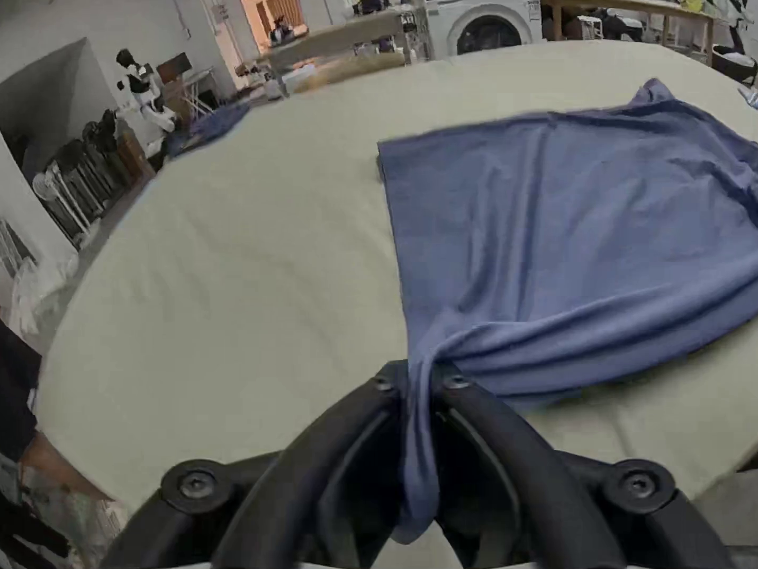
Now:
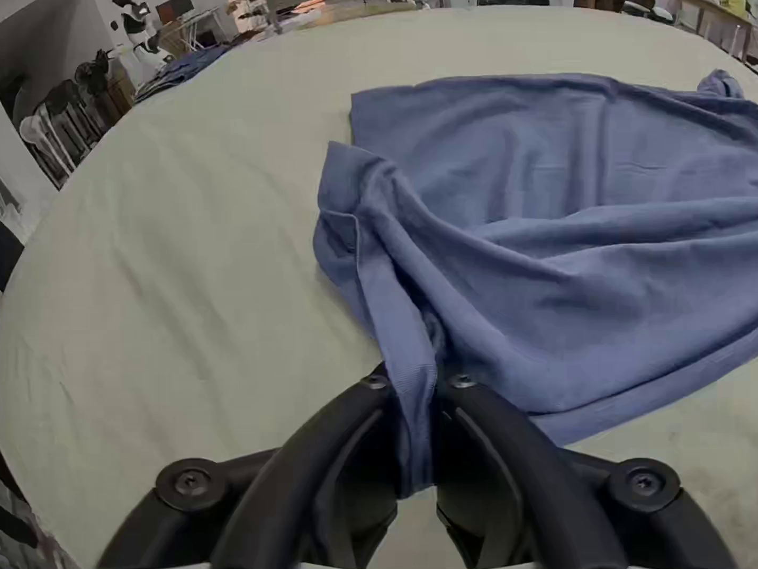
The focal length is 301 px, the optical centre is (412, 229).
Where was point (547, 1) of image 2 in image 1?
[518, 38]
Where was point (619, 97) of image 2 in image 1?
[558, 123]
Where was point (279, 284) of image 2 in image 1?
[355, 260]
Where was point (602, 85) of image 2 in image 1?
[544, 117]
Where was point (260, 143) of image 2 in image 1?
[316, 186]
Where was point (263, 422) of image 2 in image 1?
[357, 329]
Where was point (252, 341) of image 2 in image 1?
[344, 291]
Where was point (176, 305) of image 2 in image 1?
[282, 285]
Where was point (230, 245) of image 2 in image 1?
[316, 246]
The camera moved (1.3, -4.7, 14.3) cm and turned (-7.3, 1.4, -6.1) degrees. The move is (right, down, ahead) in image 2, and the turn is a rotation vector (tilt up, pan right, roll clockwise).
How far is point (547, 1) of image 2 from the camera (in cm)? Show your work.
In image 1: (518, 38)
Lens distortion: too large to triangulate
Depth ~ 101.9 cm
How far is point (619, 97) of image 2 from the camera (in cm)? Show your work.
In image 1: (558, 123)
Lens distortion: too large to triangulate
Depth ~ 23.8 cm
